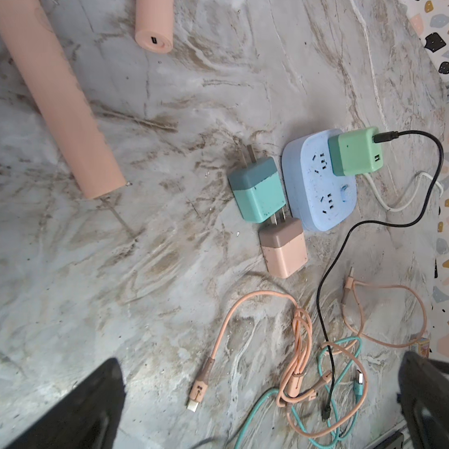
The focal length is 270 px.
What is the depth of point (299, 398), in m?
0.287
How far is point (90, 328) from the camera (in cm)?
17.6
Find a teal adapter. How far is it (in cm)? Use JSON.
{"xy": [254, 182], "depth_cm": 23.2}
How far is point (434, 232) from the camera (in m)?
0.633
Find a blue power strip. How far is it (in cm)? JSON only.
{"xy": [322, 194], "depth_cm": 29.0}
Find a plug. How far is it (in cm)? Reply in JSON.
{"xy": [281, 238], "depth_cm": 25.5}
